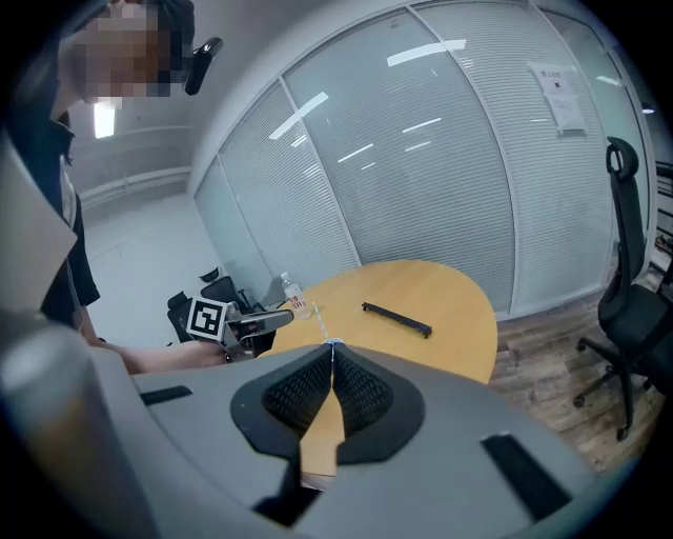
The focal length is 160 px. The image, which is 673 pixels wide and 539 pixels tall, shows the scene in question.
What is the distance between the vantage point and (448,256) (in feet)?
3.002

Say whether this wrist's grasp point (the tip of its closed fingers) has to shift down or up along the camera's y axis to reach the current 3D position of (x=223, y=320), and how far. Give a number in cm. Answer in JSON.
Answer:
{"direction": "down", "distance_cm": 3.8}

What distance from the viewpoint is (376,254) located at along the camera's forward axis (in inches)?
44.67

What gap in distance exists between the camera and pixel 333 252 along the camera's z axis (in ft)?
4.207

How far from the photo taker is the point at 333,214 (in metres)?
1.140

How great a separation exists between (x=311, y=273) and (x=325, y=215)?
1.868ft

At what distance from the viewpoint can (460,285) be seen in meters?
0.481

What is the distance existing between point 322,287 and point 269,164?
113.9 cm

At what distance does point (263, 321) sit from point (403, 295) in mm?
494

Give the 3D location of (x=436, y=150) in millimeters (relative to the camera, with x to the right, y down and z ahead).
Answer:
(556, -657, 687)

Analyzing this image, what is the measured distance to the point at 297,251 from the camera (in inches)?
57.02

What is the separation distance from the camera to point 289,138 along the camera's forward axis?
100.2cm

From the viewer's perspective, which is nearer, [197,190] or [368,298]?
[368,298]

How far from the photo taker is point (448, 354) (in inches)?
11.61

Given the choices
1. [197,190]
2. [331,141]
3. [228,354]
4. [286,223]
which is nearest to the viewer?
[228,354]

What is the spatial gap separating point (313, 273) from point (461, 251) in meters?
1.185

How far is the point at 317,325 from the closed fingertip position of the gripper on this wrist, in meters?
0.547

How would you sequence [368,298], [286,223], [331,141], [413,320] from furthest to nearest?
[286,223] → [331,141] → [368,298] → [413,320]

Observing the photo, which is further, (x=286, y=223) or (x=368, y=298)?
(x=286, y=223)

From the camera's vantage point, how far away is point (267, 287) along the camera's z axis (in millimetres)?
1933

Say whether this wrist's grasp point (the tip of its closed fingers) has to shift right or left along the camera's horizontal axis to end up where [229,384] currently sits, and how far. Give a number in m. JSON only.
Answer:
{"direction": "left", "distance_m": 0.041}

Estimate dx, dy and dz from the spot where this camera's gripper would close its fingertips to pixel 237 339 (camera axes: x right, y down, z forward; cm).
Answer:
(-18.0, 8.1, 14.8)

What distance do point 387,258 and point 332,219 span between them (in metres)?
0.492

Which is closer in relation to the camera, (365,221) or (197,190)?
(365,221)

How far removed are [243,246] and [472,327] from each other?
215.9cm

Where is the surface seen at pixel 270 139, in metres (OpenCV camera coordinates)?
(-0.555, -1.067, 1.063)

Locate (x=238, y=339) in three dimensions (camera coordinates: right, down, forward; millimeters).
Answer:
(-185, 135, 256)
